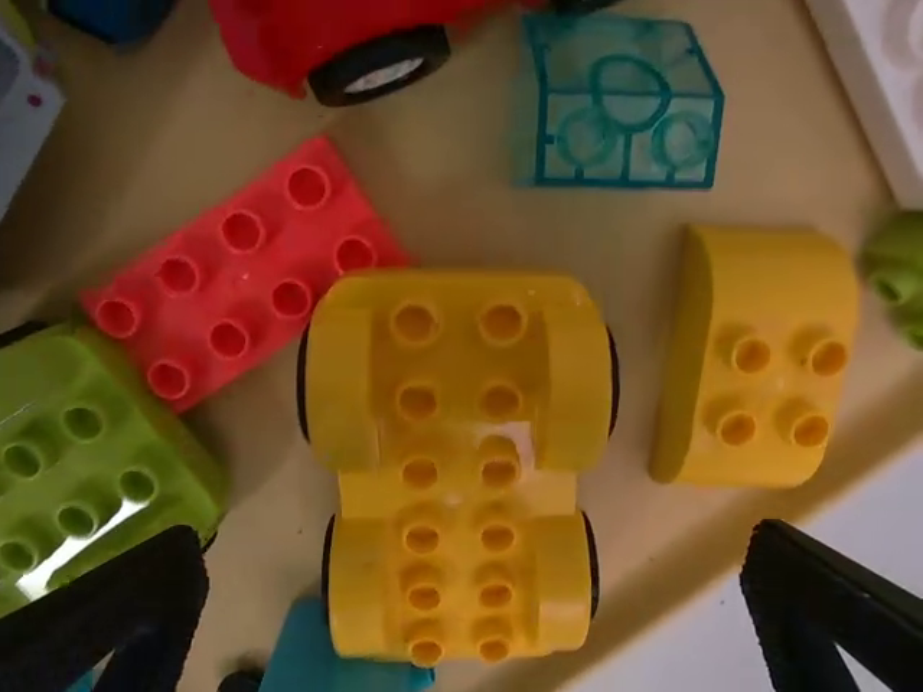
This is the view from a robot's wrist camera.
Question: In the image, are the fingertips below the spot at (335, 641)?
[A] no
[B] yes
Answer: [A] no

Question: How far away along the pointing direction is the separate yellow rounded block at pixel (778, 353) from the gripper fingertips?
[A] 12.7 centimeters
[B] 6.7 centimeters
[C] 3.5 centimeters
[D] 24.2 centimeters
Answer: [C] 3.5 centimeters

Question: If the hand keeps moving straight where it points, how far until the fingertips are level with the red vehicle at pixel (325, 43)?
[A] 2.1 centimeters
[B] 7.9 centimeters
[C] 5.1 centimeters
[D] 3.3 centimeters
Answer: [D] 3.3 centimeters

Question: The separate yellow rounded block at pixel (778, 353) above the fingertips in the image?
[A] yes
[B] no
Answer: [A] yes

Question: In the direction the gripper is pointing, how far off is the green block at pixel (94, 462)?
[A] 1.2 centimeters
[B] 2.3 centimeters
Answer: [B] 2.3 centimeters

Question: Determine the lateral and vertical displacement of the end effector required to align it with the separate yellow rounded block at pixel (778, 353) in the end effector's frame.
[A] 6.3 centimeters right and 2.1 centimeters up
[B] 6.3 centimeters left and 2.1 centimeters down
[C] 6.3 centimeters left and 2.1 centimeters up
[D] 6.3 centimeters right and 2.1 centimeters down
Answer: [A] 6.3 centimeters right and 2.1 centimeters up

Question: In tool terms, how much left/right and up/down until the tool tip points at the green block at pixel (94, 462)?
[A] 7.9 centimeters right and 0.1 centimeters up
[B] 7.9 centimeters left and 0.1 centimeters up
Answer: [B] 7.9 centimeters left and 0.1 centimeters up

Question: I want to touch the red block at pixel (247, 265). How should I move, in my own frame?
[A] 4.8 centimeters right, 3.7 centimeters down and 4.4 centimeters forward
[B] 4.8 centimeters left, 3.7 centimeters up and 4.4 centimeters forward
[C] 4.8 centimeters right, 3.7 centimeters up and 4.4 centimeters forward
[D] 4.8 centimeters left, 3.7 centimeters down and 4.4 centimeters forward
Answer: [B] 4.8 centimeters left, 3.7 centimeters up and 4.4 centimeters forward

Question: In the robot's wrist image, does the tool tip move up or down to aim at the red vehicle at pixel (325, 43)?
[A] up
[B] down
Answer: [A] up

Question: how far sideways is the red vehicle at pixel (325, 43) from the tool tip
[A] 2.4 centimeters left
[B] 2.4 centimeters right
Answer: [A] 2.4 centimeters left

